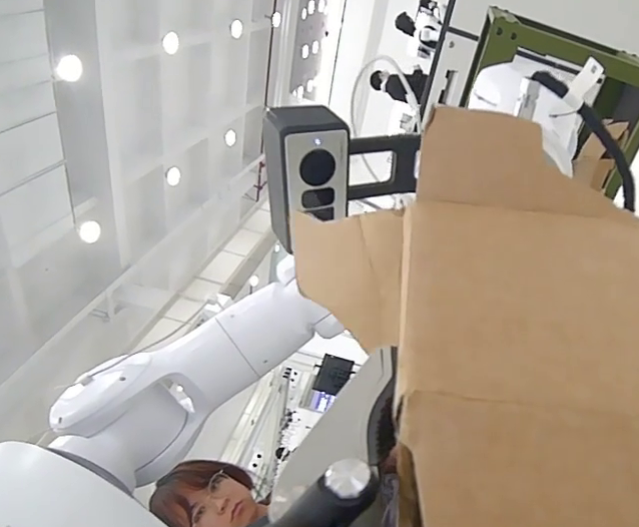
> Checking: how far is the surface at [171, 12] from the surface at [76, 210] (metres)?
around 2.332 m
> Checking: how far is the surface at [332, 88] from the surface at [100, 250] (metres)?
around 3.642 m
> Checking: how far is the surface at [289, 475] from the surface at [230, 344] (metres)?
around 0.437 m
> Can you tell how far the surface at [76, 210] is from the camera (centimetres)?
around 535.3 cm
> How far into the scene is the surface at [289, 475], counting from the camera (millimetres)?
around 87 mm
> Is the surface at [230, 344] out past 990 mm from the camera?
no
